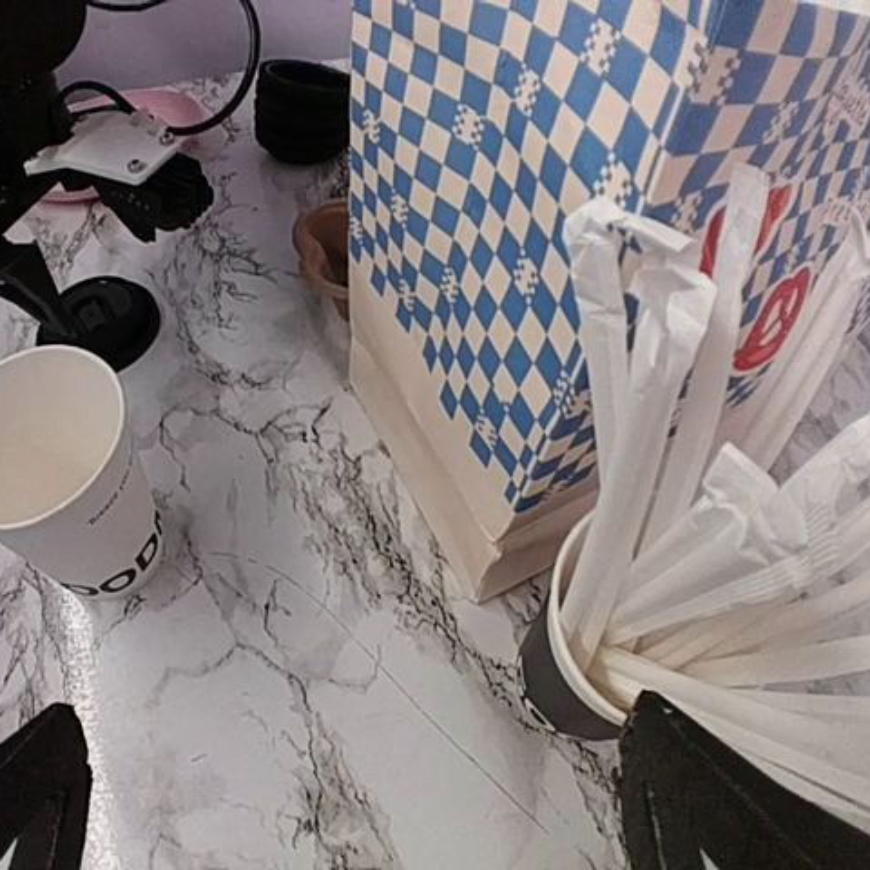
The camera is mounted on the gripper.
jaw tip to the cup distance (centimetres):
22.7
